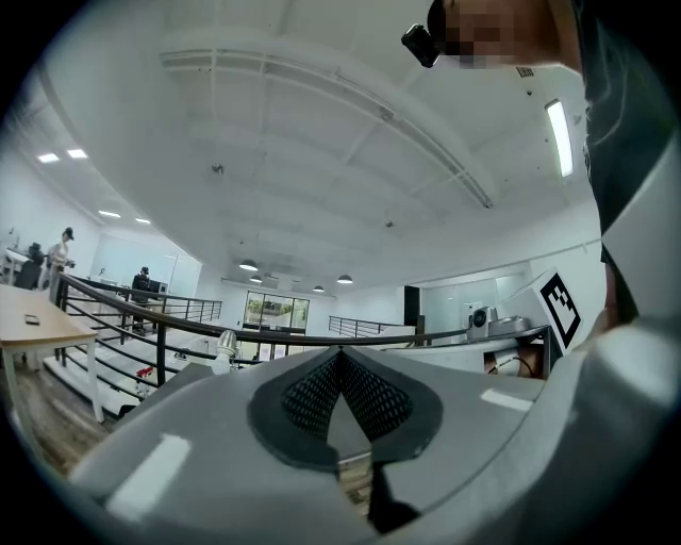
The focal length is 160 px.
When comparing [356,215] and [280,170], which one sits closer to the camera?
[280,170]

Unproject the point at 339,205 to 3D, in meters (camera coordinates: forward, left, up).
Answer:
(3.595, 0.011, 1.473)

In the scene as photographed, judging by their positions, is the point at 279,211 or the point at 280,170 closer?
the point at 280,170

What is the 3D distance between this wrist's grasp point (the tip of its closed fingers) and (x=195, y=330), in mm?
1372

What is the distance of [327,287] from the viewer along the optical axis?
25.642ft

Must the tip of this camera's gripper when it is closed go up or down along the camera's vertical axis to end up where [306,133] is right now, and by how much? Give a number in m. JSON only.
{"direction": "up", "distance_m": 2.062}

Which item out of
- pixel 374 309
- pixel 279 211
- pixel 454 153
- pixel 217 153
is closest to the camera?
pixel 454 153

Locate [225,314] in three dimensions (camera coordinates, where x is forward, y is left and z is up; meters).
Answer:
(6.163, 5.171, -2.045)

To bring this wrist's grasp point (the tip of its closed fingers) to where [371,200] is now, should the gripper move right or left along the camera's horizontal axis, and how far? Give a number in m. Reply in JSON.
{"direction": "right", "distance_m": 0.677}

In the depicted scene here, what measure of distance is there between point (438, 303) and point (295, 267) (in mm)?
6007

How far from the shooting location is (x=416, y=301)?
5255 millimetres

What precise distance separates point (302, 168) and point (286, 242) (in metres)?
2.976

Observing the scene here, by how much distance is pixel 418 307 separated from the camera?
5245mm

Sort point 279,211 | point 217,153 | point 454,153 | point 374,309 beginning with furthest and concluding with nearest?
point 374,309, point 279,211, point 217,153, point 454,153

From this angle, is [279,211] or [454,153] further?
[279,211]

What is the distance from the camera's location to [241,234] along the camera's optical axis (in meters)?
4.711

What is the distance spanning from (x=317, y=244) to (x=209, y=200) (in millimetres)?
3393

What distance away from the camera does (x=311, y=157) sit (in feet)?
7.748

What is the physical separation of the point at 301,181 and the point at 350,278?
330.9 cm

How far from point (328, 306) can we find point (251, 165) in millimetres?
6521

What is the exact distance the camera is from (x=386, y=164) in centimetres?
237.5

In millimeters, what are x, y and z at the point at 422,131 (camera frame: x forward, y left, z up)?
(1439, -983, 1644)

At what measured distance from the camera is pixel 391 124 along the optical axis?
58.55 inches

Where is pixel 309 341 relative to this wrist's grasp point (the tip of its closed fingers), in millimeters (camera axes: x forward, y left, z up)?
(1133, 266, -541)

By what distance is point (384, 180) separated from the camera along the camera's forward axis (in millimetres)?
2724

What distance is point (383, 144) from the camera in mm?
2004

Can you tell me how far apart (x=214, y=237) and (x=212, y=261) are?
87.5cm
